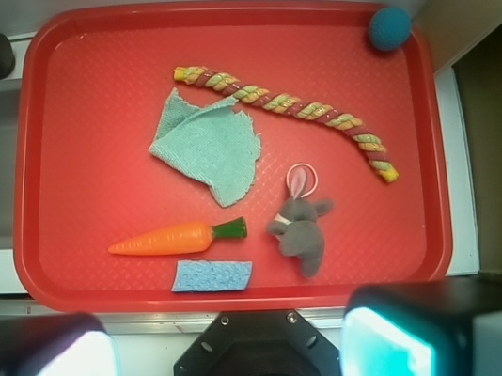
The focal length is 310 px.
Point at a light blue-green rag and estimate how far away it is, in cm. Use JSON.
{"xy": [210, 148], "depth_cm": 28.0}
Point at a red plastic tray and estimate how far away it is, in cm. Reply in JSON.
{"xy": [87, 133], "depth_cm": 30.0}
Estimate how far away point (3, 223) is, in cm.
29.6
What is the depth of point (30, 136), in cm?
29.3
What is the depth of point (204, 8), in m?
0.295
